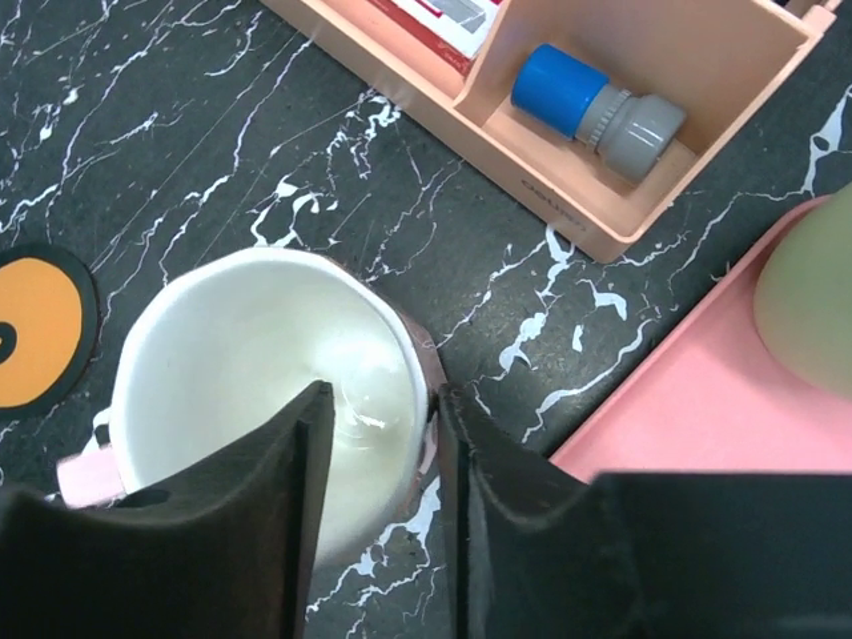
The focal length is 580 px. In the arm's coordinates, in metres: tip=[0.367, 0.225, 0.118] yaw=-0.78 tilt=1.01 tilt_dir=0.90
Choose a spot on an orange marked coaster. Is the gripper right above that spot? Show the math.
Orange marked coaster: at (24, 349)
Spot straight below the gripper: (428, 394)
Error right in the picture ≈ -0.196 m
Error up in the picture ≈ 0.022 m
Picture right, in the arm's axes = (cos(yaw), sin(yaw)) = (cos(-0.78), sin(-0.78)) = (0.711, -0.703)
Picture up, in the arm's axes = (-sin(yaw), cos(yaw)) = (0.703, 0.711)
Move = error right × picture right + error up × picture up = -0.196 × (0.711, -0.703) + 0.022 × (0.703, 0.711) = (-0.124, 0.153) m
Goal = tip + move = (0.367, 0.225) + (-0.124, 0.153) = (0.243, 0.378) m
Distance to move = √((-0.124)² + 0.153²) = 0.197 m
Lined up (within 0.02 m)? 0.197 ≥ 0.02, so no
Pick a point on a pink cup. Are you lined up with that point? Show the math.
Pink cup: at (248, 346)
Spot straight below the gripper: (428, 394)
Error right in the picture ≈ -0.040 m
Error up in the picture ≈ 0.013 m
Picture right, in the arm's axes = (cos(yaw), sin(yaw)) = (cos(-0.78), sin(-0.78)) = (0.711, -0.703)
Picture up, in the arm's axes = (-sin(yaw), cos(yaw)) = (0.703, 0.711)
Move = error right × picture right + error up × picture up = -0.040 × (0.711, -0.703) + 0.013 × (0.703, 0.711) = (-0.019, 0.037) m
Goal = tip + move = (0.367, 0.225) + (-0.019, 0.037) = (0.348, 0.262) m
Distance to move = √((-0.019)² + 0.037²) = 0.042 m
Lined up (within 0.02 m)? 0.042 ≥ 0.02, so no
